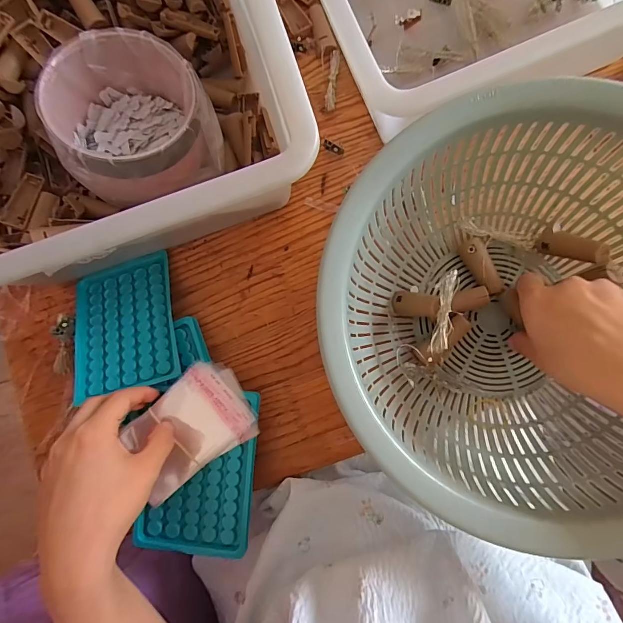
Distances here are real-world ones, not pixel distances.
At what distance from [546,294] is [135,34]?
0.36 m

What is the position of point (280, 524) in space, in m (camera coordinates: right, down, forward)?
(-0.027, 0.182, 0.337)

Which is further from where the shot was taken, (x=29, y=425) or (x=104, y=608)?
(x=29, y=425)

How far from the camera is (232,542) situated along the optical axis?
1.061ft

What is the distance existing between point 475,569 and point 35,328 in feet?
1.45

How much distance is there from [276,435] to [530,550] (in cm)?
20.8

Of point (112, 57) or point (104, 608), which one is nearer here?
point (104, 608)

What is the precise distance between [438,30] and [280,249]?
0.827ft

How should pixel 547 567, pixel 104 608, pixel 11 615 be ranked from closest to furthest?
pixel 104 608 → pixel 547 567 → pixel 11 615

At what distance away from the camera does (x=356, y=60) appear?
27.1 cm

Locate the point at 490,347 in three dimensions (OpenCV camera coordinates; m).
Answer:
(0.157, 0.031, 0.347)

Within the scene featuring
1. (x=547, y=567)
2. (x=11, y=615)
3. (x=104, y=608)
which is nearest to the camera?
(x=104, y=608)

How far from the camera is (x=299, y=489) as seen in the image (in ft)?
1.13

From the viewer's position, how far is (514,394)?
0.34 meters

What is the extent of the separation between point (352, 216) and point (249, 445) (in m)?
0.20

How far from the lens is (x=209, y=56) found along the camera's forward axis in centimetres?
37.4

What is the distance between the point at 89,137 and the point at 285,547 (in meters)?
0.39

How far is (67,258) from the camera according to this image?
0.27m

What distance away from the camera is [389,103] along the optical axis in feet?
0.89

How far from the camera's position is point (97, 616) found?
9.06 inches

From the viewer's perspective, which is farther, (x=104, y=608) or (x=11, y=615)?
(x=11, y=615)

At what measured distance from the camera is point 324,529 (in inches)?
13.48

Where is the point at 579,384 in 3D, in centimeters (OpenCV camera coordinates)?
(17.2, 4.7, 25.3)
